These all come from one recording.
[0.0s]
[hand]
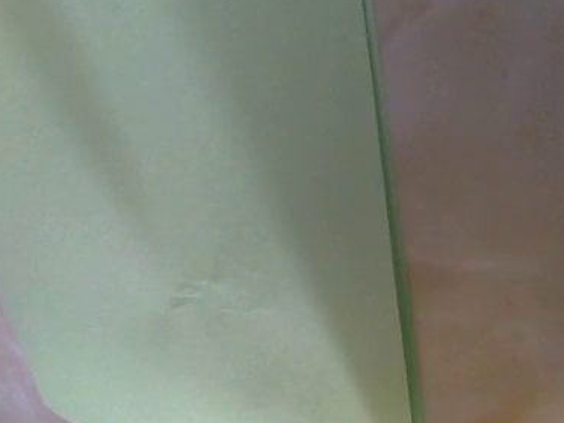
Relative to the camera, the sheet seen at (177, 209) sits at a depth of nine centimetres.
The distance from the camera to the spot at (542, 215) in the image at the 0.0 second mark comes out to six centimetres.
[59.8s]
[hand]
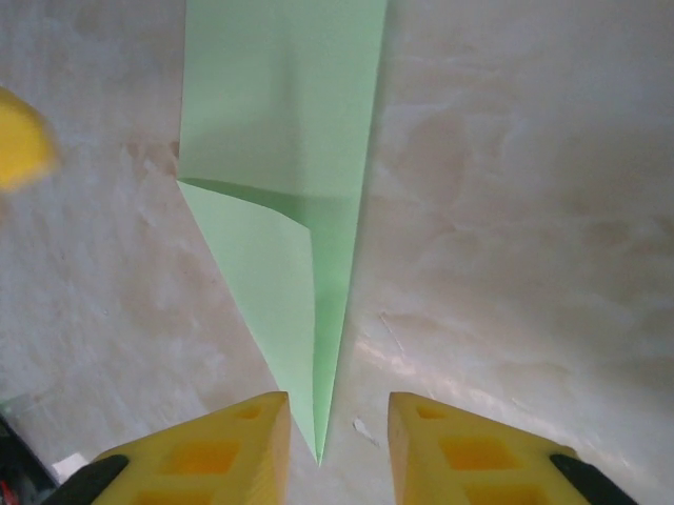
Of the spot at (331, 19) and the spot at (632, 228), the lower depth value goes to the spot at (632, 228).
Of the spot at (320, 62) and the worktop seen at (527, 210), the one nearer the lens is the worktop seen at (527, 210).
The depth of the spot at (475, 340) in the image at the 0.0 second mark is seven centimetres.
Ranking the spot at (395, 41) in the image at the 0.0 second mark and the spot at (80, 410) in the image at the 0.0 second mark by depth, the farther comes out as the spot at (80, 410) in the image at the 0.0 second mark.
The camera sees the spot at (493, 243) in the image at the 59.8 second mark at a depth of twelve centimetres.
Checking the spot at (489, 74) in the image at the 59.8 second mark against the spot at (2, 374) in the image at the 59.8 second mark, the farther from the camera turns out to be the spot at (2, 374) in the image at the 59.8 second mark.
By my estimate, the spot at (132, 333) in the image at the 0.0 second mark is twelve centimetres from the camera.
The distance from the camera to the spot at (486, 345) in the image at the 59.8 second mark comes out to twelve centimetres.
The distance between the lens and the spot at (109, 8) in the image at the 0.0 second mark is eight centimetres.
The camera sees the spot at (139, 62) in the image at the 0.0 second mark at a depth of eight centimetres.
